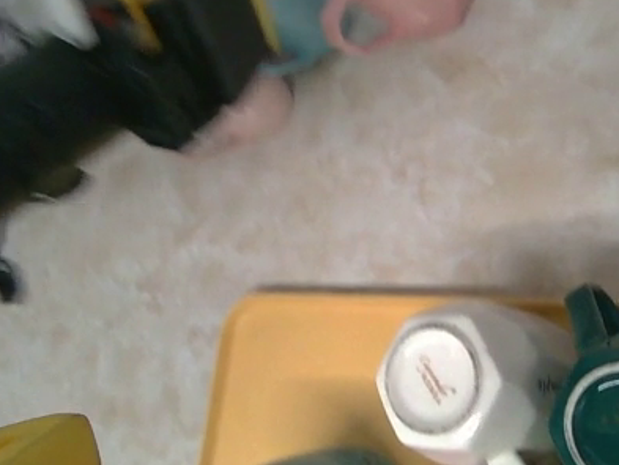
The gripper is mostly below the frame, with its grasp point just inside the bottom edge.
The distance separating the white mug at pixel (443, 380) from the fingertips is 0.181 m.
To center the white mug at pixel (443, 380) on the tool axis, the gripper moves 0.021 m right and 0.111 m down.
